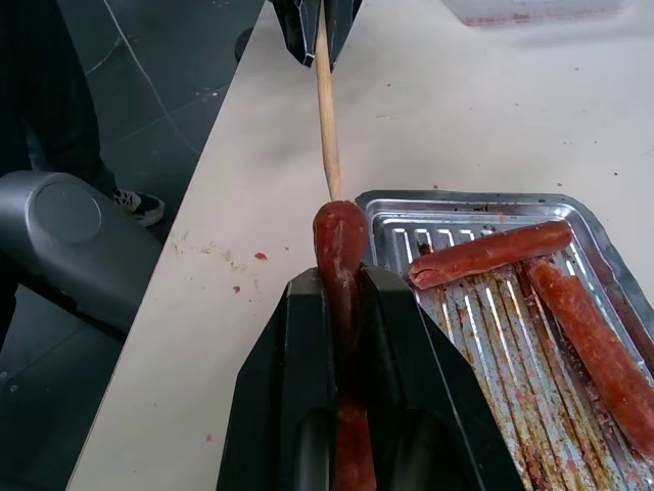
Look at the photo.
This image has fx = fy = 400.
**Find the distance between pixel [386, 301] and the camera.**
Depth: 73 millimetres.

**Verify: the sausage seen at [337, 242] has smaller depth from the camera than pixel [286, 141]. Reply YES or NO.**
YES

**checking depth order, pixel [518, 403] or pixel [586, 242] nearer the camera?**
Pixel [518, 403] is closest.

